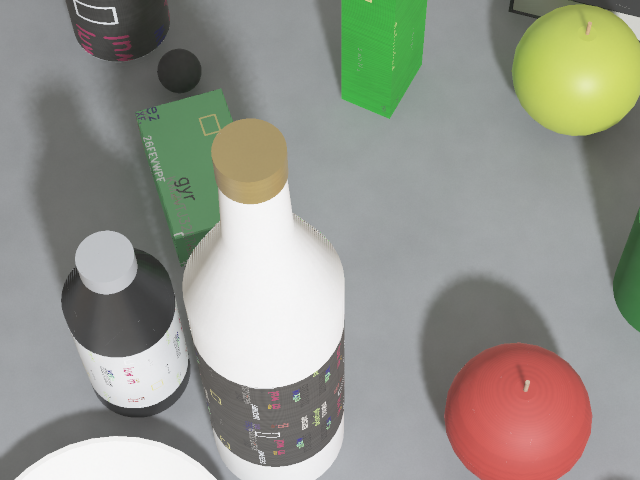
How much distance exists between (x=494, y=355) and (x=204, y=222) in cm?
19.7

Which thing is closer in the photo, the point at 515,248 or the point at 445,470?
the point at 445,470

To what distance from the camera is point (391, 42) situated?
2.770 ft

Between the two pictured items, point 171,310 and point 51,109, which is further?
point 51,109

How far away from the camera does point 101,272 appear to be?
70.0cm

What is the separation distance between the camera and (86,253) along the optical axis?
70.6cm

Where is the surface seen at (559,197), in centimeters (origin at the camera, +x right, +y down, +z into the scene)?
(15.3, -2.7, 88.6)

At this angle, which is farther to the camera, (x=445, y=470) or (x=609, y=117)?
(x=609, y=117)

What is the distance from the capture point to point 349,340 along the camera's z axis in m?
0.84

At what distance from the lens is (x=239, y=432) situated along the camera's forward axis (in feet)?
2.38

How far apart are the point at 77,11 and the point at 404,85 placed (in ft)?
0.72

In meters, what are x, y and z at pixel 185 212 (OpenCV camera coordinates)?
(-0.081, -0.017, 0.842)

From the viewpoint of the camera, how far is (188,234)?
0.83 m

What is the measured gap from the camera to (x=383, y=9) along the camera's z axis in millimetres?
821

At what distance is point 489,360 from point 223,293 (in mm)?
202

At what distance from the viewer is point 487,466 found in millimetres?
748

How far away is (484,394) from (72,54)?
0.39m
